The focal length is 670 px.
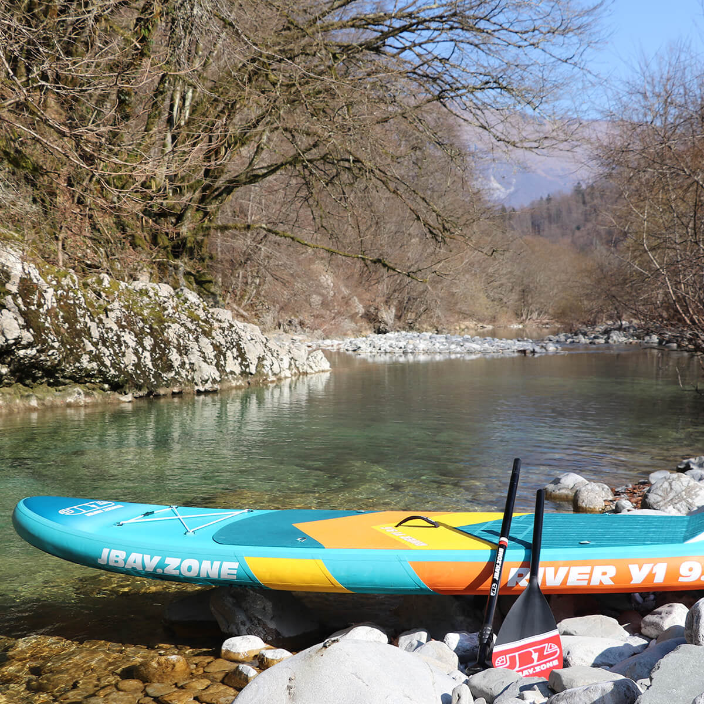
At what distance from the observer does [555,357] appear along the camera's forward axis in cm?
1831

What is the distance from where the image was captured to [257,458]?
6508 mm

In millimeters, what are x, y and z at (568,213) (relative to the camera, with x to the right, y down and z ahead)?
(24525, -15740, 75750)

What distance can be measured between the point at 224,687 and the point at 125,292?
27.9 feet

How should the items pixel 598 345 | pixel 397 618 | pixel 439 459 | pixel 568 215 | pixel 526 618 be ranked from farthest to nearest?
pixel 568 215
pixel 598 345
pixel 439 459
pixel 397 618
pixel 526 618

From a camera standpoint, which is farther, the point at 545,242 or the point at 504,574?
the point at 545,242

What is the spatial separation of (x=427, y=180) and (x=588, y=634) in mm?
9714

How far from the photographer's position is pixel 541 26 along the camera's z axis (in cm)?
885

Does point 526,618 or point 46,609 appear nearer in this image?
point 526,618

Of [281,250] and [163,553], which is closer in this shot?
[163,553]

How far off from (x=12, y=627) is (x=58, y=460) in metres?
3.33

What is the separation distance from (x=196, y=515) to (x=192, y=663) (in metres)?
0.78

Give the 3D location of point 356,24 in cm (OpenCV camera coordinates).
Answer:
(7, -519, 1060)

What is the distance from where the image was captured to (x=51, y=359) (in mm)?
8594

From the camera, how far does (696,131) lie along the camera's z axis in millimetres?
6887

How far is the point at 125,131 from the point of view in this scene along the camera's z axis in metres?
5.72

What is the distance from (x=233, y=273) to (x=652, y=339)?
550 inches

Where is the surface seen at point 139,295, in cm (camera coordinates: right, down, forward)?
(-332, -88, 1042)

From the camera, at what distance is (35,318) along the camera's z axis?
27.5ft

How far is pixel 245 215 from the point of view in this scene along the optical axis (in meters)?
18.1

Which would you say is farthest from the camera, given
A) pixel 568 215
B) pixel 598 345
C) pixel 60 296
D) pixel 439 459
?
pixel 568 215

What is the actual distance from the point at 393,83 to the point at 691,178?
4.38 metres

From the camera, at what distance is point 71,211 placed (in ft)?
25.8
